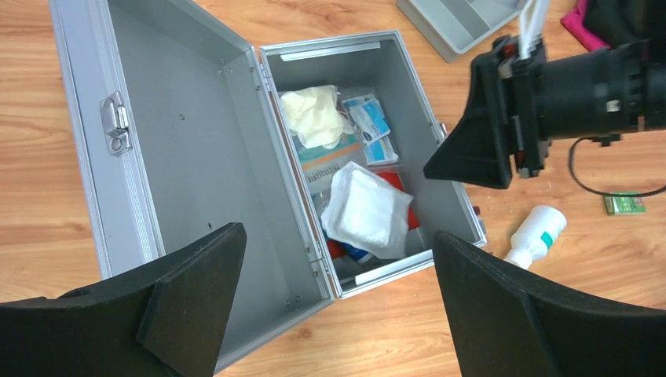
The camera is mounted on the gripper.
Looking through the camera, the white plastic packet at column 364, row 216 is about 370mm away.
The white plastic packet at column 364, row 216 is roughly 99mm across.
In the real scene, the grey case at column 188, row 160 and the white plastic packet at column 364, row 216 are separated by 191mm, point to point.
